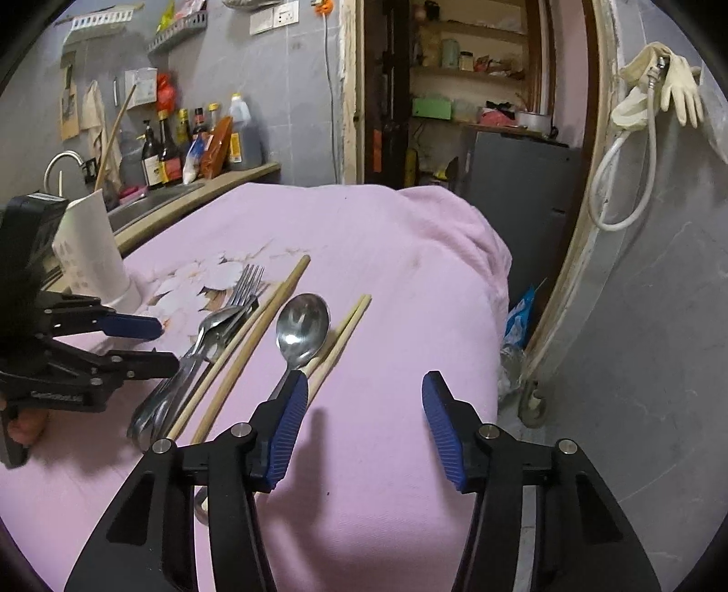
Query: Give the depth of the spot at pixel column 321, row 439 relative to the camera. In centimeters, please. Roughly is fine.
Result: Roughly 13 cm.
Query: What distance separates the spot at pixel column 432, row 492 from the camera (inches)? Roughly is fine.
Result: 4 in, roughly.
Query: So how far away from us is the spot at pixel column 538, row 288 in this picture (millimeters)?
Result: 966 mm.
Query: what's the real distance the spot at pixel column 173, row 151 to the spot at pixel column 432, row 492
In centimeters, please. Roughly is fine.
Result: The distance is about 100 cm.
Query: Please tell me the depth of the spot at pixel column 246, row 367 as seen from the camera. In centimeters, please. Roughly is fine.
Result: That's 17 cm.
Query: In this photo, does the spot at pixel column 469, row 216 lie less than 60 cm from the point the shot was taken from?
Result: Yep.
